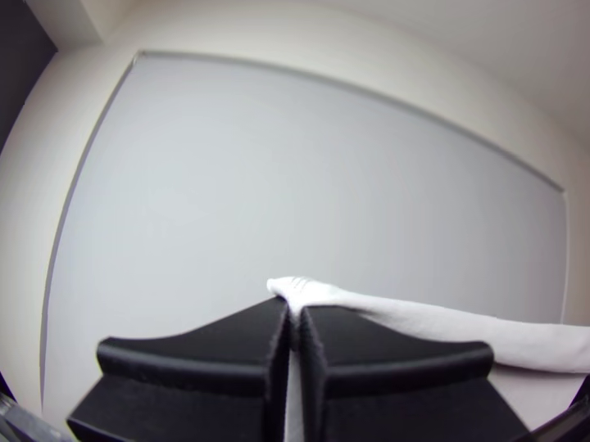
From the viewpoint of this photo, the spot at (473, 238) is 0.712 metres away.
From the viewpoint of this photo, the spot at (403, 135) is 0.753 metres away.
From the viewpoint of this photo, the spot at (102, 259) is 0.639 metres away.
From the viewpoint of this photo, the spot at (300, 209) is 0.695 metres away.
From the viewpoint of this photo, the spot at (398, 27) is 0.844 metres away.
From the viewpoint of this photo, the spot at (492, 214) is 0.732 metres away.
